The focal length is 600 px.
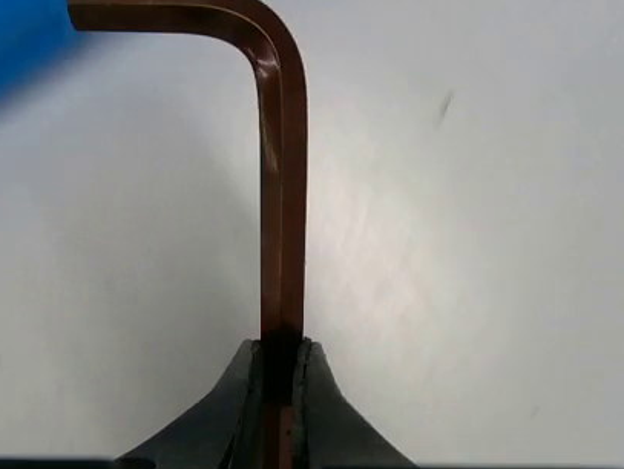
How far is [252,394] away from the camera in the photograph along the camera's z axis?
0.347ft

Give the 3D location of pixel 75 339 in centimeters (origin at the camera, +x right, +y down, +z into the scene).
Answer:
(-10.7, 4.7, 26.6)

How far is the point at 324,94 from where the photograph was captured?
274 mm

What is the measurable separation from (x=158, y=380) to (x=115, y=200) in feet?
0.27

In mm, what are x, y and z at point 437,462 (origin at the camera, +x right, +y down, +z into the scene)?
(58, 105, 268)

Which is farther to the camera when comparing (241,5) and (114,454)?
(114,454)

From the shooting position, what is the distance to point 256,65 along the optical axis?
12.2 centimetres

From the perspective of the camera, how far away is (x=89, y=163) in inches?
10.62

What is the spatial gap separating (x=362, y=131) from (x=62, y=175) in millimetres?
135

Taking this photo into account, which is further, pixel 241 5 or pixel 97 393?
pixel 97 393

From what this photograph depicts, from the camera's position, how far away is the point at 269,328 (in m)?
0.14

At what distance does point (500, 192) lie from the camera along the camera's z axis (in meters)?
0.27

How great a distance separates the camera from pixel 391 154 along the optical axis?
273 mm

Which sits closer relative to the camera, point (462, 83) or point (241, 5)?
point (241, 5)

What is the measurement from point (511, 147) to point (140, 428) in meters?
0.21

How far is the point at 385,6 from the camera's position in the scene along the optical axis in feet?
0.91

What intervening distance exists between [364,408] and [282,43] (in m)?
0.19

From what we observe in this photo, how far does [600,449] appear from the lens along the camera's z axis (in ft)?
0.89

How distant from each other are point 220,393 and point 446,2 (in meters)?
0.23

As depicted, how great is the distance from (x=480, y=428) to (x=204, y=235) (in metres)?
0.15

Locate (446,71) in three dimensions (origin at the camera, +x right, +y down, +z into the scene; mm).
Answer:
(60, -72, 275)
